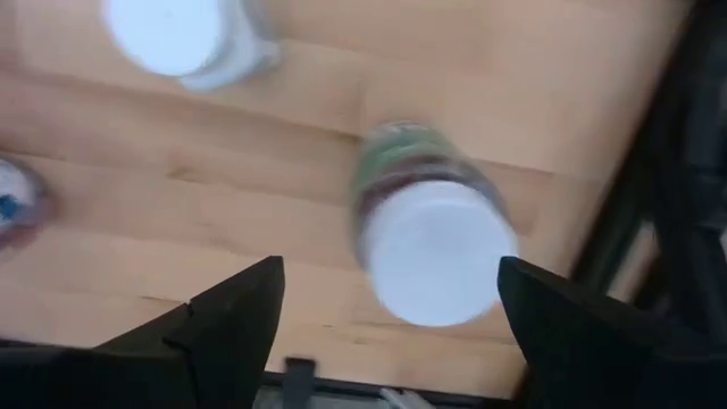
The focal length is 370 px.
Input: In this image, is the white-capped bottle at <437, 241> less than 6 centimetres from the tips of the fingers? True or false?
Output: True.
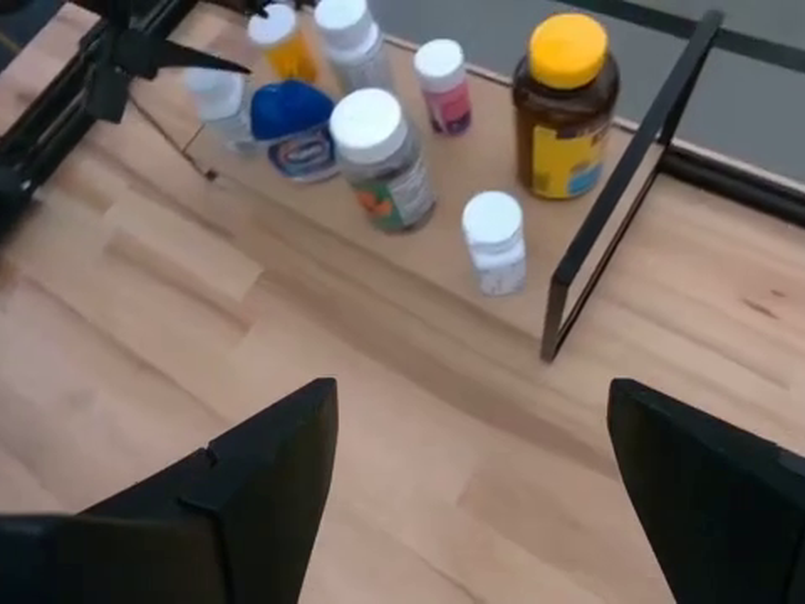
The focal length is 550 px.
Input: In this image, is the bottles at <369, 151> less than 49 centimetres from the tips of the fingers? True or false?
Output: True.
